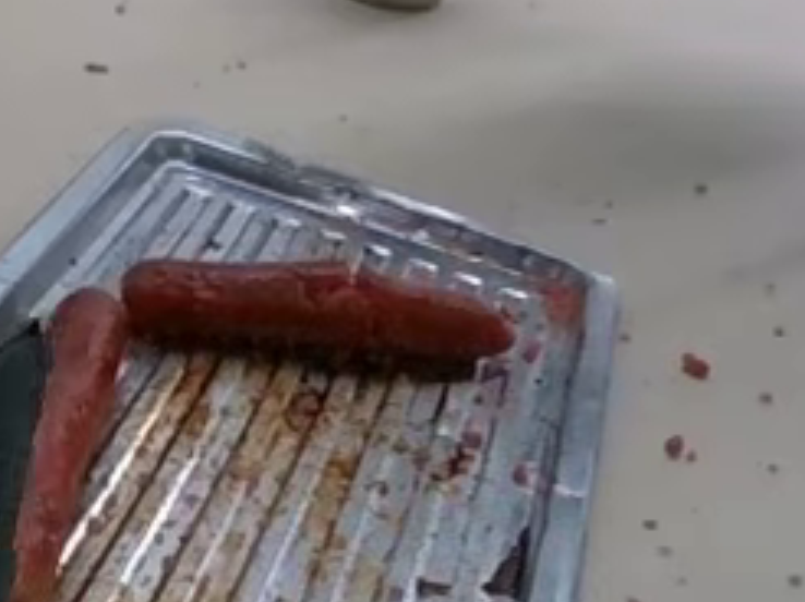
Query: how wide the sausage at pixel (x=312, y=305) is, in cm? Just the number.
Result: 2
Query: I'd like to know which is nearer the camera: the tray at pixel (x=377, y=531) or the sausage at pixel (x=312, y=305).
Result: tray
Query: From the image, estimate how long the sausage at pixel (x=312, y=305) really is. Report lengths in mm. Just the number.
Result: 90
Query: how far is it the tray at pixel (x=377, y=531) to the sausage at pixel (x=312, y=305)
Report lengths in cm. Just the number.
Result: 6
